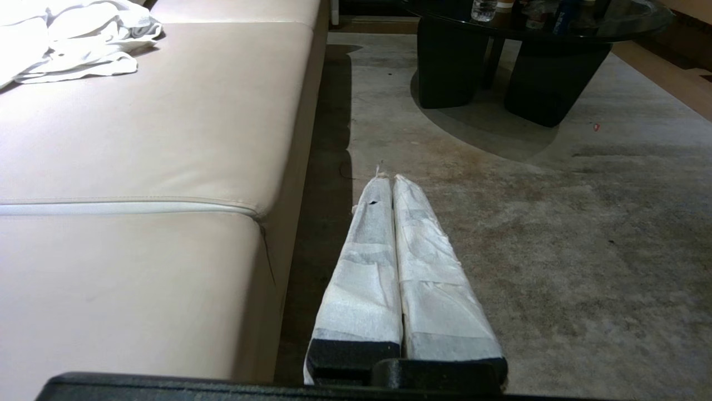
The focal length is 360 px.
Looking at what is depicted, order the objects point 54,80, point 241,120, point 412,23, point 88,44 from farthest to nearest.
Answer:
1. point 412,23
2. point 88,44
3. point 54,80
4. point 241,120

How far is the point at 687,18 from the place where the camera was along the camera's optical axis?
2.001 metres

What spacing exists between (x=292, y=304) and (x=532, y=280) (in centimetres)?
58.9

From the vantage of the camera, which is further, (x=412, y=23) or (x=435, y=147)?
(x=412, y=23)

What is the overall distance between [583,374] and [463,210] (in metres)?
0.490

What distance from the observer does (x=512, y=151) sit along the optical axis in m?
1.282

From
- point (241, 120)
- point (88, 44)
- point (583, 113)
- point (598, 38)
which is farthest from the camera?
point (583, 113)

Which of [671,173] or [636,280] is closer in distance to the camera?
[636,280]

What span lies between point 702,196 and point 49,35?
5.920 feet

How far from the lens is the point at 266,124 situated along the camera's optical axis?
0.600 meters

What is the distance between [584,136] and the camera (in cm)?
138.1

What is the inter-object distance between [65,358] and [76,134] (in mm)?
398

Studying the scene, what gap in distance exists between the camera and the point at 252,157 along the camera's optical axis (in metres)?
0.533

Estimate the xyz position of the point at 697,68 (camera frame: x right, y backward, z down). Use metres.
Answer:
(1.815, -1.895, -0.729)

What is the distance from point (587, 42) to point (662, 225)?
0.569 meters

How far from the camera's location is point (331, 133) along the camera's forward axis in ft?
4.437

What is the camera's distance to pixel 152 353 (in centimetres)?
30.8

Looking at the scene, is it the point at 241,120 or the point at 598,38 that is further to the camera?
the point at 598,38

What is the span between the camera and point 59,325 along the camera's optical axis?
0.324 metres

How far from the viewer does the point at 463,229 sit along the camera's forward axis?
1.001 metres

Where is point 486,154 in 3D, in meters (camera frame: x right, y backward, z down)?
(0.462, -1.263, -0.181)

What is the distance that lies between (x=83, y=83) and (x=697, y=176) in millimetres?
1750

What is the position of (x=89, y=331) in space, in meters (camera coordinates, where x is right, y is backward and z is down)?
(-0.239, -0.321, 0.113)
